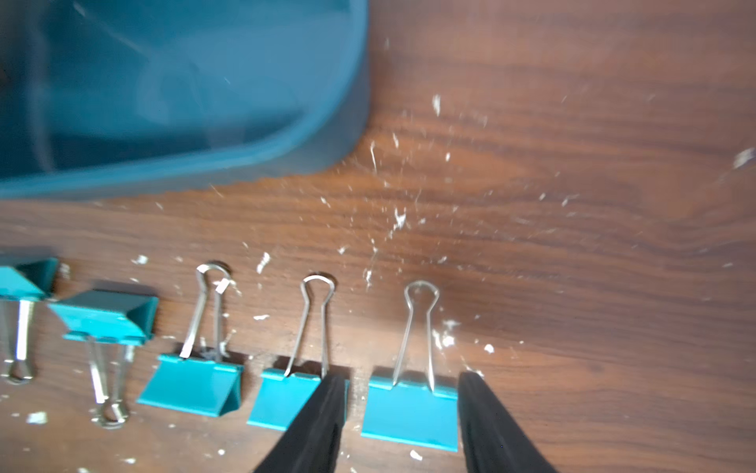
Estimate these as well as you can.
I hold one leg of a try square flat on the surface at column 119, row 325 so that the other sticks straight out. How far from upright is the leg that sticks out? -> 35°
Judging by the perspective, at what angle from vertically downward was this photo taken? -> 7°
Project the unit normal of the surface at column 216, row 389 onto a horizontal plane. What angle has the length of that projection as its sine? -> 34°
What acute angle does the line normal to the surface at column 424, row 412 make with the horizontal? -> 51°
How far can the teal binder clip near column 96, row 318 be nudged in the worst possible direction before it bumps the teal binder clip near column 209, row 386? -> 1.3 cm
